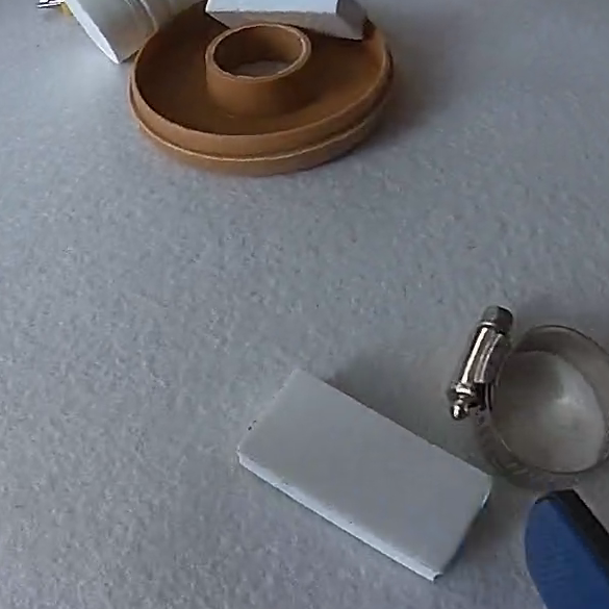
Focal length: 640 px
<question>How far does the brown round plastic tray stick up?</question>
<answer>Its top is 17 millimeters up.</answer>
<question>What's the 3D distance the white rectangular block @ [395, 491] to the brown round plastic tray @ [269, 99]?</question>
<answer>About 120 millimeters.</answer>
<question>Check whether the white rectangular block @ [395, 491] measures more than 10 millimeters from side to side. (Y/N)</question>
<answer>Y</answer>
